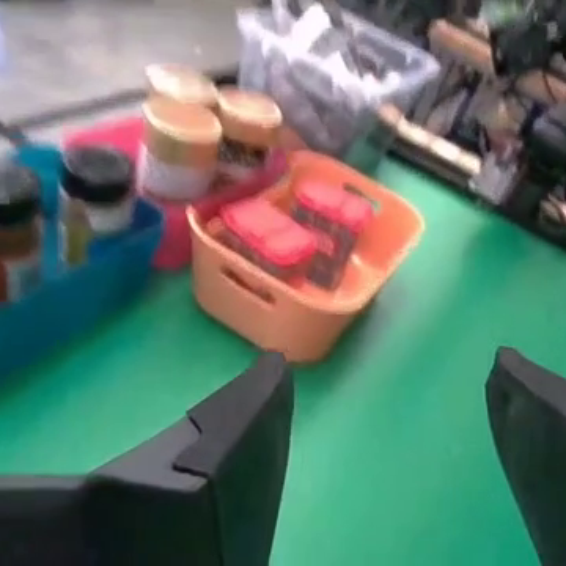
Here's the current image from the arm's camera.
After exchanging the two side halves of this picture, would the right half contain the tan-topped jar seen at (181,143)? yes
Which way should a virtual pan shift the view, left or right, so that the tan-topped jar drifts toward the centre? left
